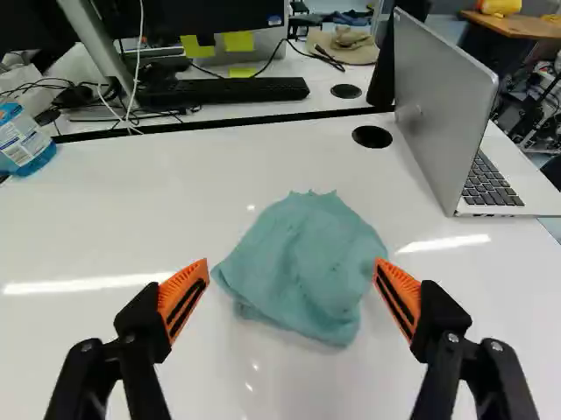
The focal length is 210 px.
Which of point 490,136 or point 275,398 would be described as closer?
point 275,398

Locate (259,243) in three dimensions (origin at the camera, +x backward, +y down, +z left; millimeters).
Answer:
(-282, 34, 39)

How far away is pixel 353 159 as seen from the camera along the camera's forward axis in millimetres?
423

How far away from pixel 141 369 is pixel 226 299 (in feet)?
0.574

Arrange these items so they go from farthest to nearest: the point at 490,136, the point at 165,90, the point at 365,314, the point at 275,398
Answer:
the point at 165,90, the point at 490,136, the point at 365,314, the point at 275,398

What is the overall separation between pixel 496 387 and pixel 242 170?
404 millimetres

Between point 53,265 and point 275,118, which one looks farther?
point 275,118

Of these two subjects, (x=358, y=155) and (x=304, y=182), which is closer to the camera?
(x=304, y=182)

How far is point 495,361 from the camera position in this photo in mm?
91

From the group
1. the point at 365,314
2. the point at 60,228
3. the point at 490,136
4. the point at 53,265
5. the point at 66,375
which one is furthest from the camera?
the point at 490,136

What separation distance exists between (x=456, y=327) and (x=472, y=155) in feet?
0.722

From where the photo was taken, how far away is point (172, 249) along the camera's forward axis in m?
0.306

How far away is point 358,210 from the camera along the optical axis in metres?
0.346

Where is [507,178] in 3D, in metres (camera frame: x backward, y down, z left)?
(-0.372, -0.073, -0.397)

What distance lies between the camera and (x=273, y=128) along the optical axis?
49.4cm

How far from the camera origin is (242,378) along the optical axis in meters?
0.213

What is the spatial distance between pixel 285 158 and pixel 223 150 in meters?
0.137

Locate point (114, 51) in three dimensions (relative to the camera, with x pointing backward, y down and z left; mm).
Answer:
(-438, -362, 377)

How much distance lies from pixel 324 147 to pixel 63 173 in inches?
21.02

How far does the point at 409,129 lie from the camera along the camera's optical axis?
41.7 centimetres

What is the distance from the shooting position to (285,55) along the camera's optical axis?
74.5 cm

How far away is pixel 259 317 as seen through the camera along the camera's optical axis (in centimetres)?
24.8

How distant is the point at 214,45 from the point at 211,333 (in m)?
0.631
